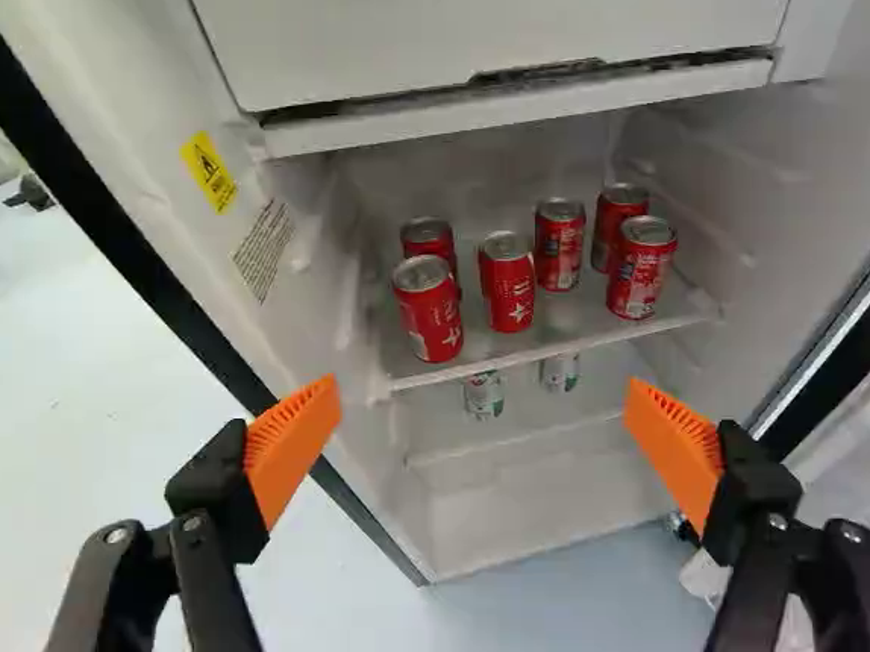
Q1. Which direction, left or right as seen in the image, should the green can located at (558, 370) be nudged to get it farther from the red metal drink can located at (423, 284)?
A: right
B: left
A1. A

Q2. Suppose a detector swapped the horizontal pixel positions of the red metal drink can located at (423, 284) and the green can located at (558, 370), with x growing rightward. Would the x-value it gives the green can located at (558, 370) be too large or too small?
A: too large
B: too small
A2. B

